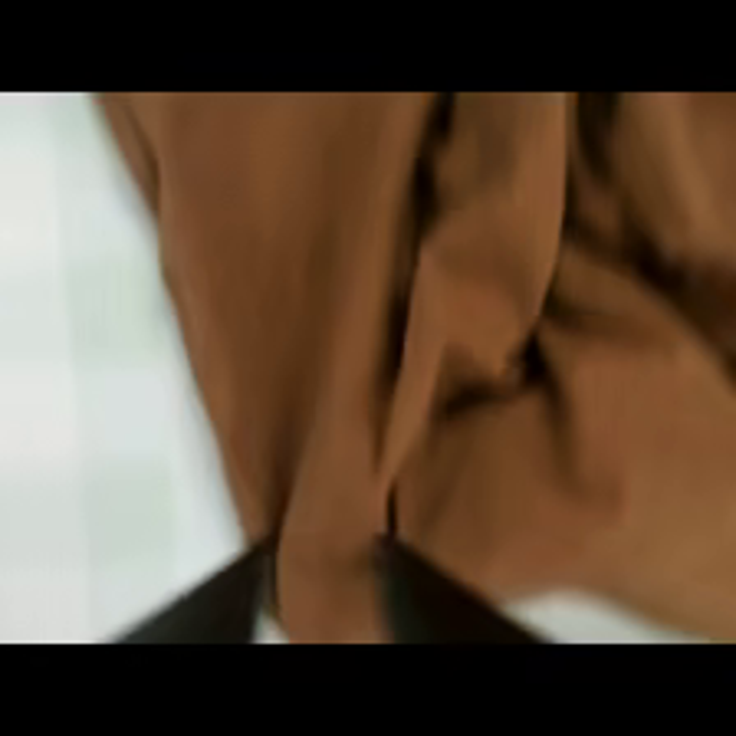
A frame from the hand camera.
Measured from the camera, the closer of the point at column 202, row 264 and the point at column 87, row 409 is the point at column 202, row 264.
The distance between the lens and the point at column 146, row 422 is 332 mm.
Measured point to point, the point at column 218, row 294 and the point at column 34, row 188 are 99 mm apart.
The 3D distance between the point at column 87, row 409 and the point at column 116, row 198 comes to 92 mm.
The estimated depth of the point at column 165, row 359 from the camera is 328 mm.
